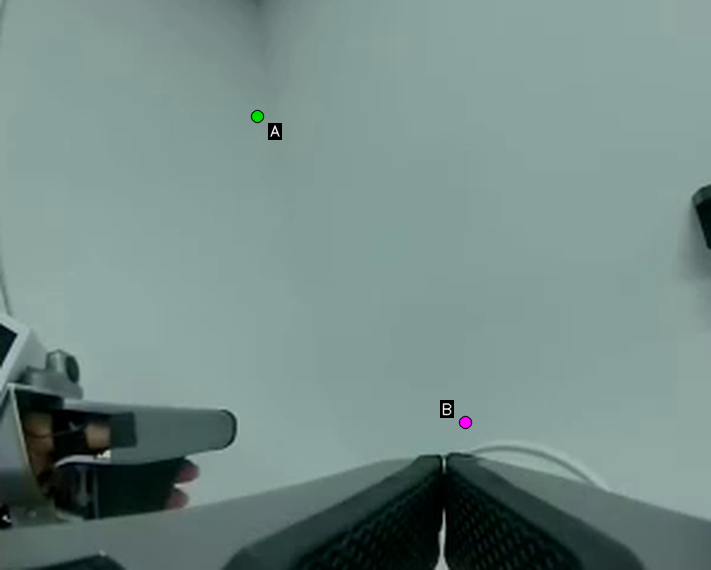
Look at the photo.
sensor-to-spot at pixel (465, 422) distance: 81.6 centimeters
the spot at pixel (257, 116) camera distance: 124.8 centimeters
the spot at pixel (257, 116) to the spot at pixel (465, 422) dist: 120.0 centimeters
